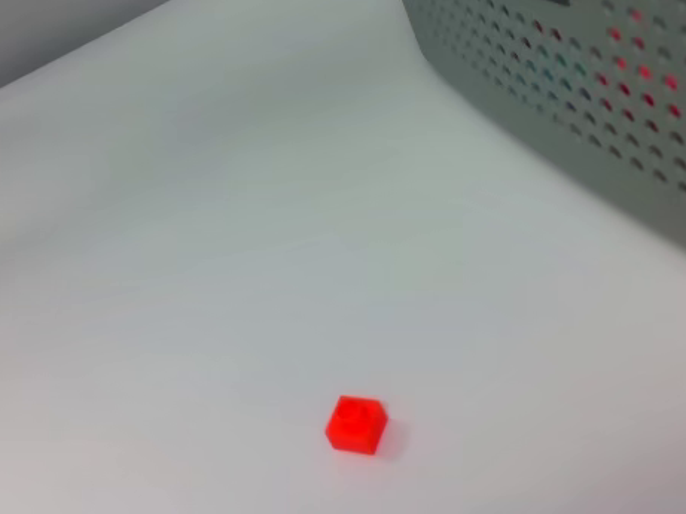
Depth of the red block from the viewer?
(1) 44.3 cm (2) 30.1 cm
(2) 30.1 cm
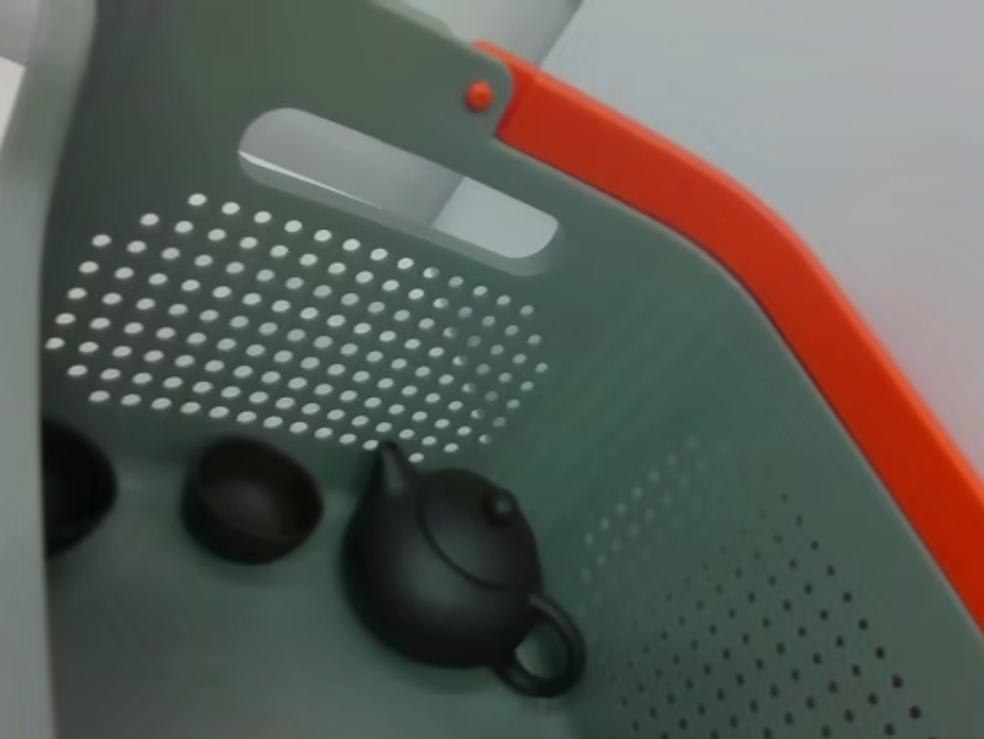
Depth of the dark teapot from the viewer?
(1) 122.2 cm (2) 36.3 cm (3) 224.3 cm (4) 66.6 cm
(2) 36.3 cm
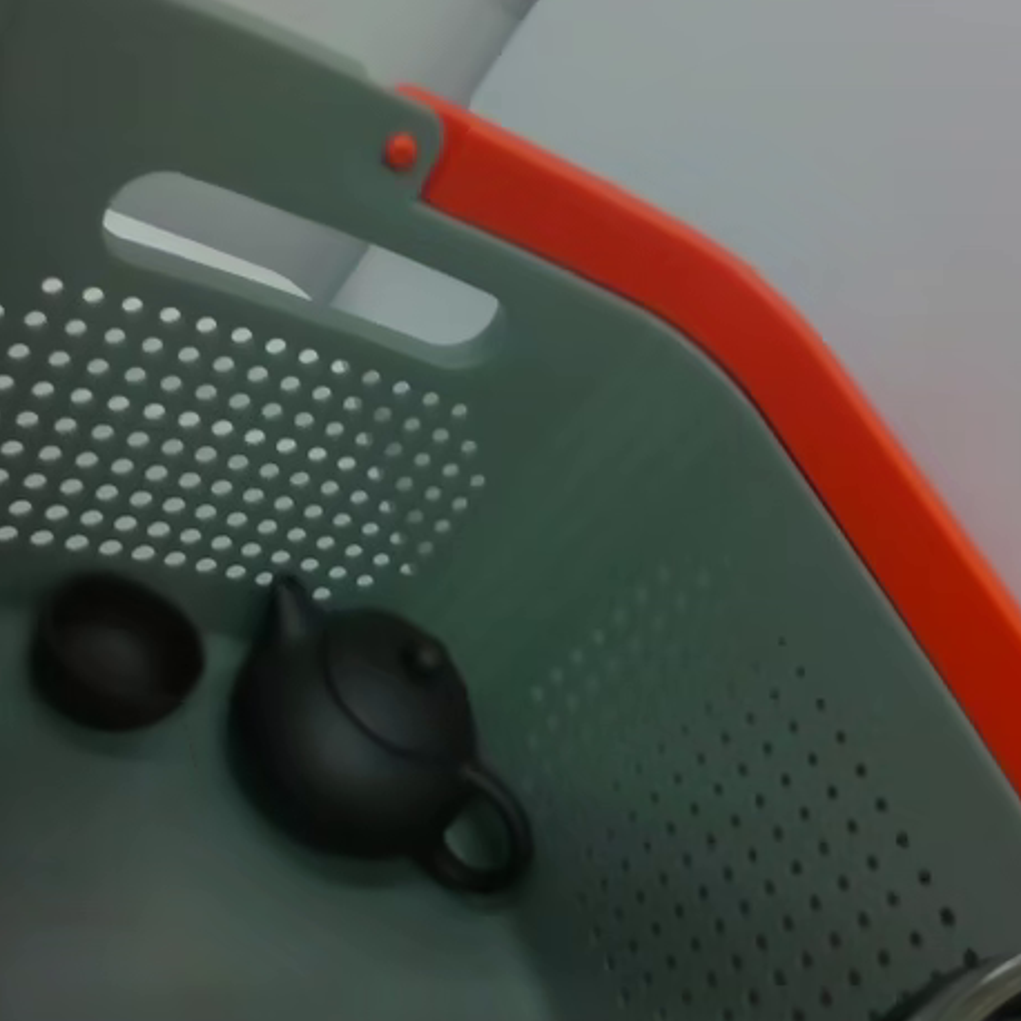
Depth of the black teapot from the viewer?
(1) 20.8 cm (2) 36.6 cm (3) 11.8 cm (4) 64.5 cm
(2) 36.6 cm
